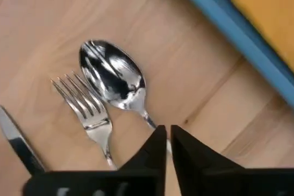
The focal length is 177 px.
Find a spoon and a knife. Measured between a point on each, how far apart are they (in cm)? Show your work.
Spoon: at (112, 76), depth: about 14.9 cm
Knife: at (14, 142), depth: about 16.5 cm
Offset in the image plane: about 11.4 cm
Depth offset = 16.5 - 14.9 = 1.6 cm
Distance = sqrt(offset in the image plane^2 + depth offset^2) = sqrt(11.4^2 + 1.6^2) = 11.5 cm
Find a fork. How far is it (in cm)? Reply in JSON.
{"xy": [86, 109], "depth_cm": 16.4}
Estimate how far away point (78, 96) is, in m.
0.162
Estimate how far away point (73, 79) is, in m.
0.161
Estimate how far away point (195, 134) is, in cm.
17.3
